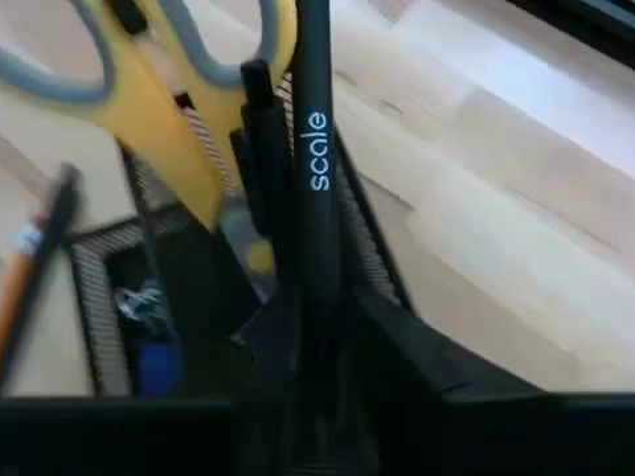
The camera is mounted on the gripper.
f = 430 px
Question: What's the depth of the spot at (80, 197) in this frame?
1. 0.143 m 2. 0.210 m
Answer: 2

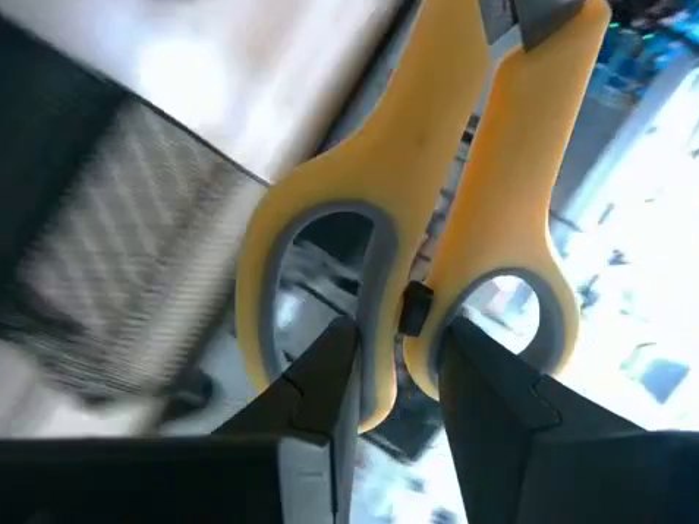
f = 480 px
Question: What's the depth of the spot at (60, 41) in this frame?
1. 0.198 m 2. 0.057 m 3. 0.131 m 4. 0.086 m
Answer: 1

